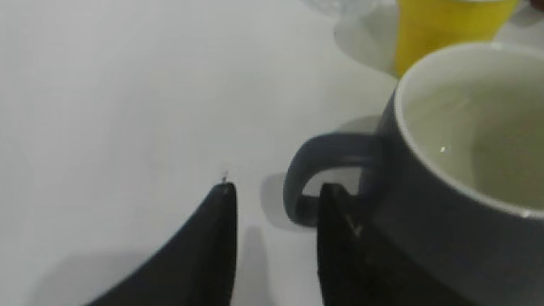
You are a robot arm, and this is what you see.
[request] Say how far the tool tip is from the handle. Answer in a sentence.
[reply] The Euclidean distance from the gripper fingertips to the handle is 5.6 centimeters.
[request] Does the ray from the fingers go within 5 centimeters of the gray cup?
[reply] No
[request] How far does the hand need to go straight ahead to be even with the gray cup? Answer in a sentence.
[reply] The fingertips would come level with the gray cup after a forward move of 9.7 centimeters.
